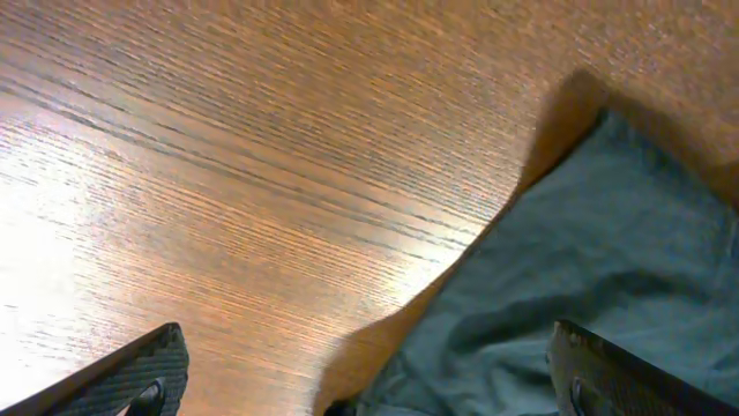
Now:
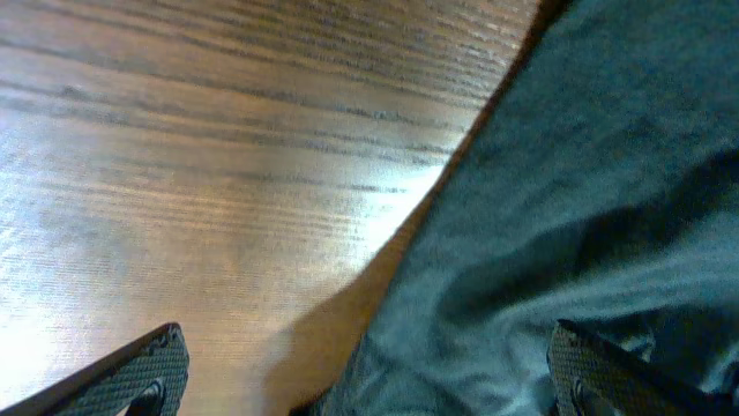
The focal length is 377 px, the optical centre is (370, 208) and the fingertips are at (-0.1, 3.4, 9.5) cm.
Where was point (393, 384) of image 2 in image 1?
[411, 386]
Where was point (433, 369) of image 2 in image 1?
[438, 384]
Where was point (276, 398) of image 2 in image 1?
[329, 388]
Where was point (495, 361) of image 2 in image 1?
[481, 384]
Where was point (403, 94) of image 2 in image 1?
[443, 211]
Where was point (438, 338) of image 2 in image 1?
[444, 361]
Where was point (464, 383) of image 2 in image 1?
[458, 398]
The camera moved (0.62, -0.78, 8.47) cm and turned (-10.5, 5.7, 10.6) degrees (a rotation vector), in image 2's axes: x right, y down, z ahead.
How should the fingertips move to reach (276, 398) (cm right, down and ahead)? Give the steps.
In image 1: (329, 388)
Lens distortion: small
With the camera's turn undone = (329, 388) rotated by (10.5, -5.7, -10.6) degrees = (321, 318)
Parallax in y = 318 - 398 = -80 px
Pixels from centre = 318 - 208 = 110 px
Depth = (focal length * move down - pixels from centre * move ahead) / parallax = (377 * (-0.78) - 110 * 8.47) / (-80) = (-294.06 - 931.7) / (-80) = -1225.76 / (-80) = 15.3 cm
Right of the camera = (x - centre x) * depth / focal length = (276 - 370) * 15.3 / 377 = -3.8 cm
Down from the camera = (y - centre y) * depth / focal length = (398 - 208) * 15.3 / 377 = 7.7 cm
From the fingertips = (right, down, depth) - fingertips = (-3.8, 7.7, 15.3) - (-0.1, 3.4, 9.5) = (-3.7, 4.3, 5.8) cm
Between the fingers? no
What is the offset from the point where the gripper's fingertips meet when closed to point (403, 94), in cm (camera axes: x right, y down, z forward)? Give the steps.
In image 1: (443, 211)
Lens distortion: small
With the camera's turn undone = (443, 211) rotated by (10.5, -5.7, -10.6) degrees = (399, 132)
Parallax in y = 132 - 94 = 38 px
Pixels from centre = 132 - 208 = -76 px
Depth = (focal length * move down - pixels from centre * move ahead) / parallax = (377 * (-0.78) - (-76) * 8.47) / 38 = (-294.06 - (-643.72)) / 38 = 349.66 / 38 = 9.2 cm
Right of the camera = (x - centre x) * depth / focal length = (403 - 370) * 9.2 / 377 = 0.8 cm
Down from the camera = (y - centre y) * depth / focal length = (94 - 208) * 9.2 / 377 = -2.8 cm
From the fingertips = (right, down, depth) - fingertips = (0.8, -2.8, 9.2) - (-0.1, 3.4, 9.5) = (0.9, -6.2, -0.3) cm
Between the fingers? no
